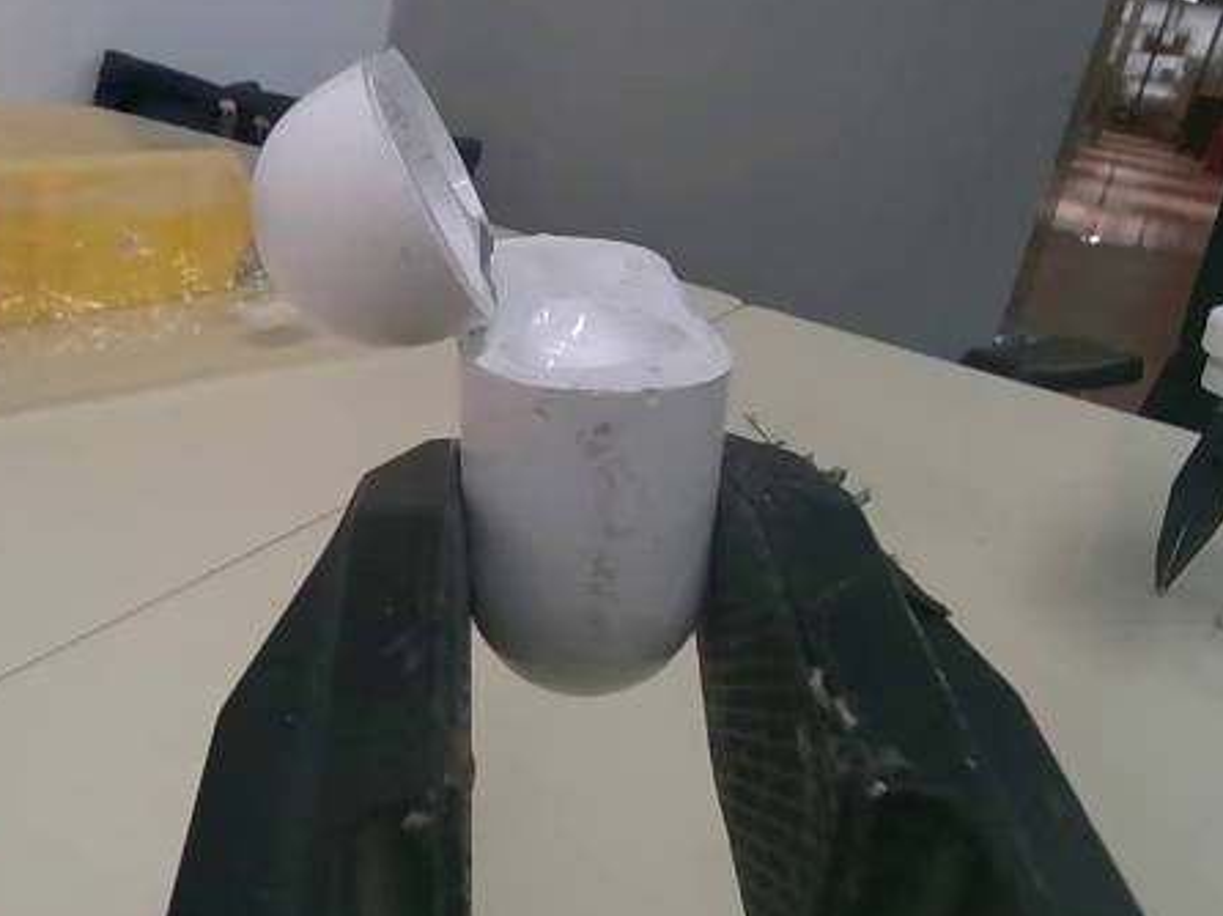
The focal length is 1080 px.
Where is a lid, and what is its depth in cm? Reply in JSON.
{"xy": [374, 239], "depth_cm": 7.5}
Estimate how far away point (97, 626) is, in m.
0.297
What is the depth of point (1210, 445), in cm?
38.9
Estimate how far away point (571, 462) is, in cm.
7.6
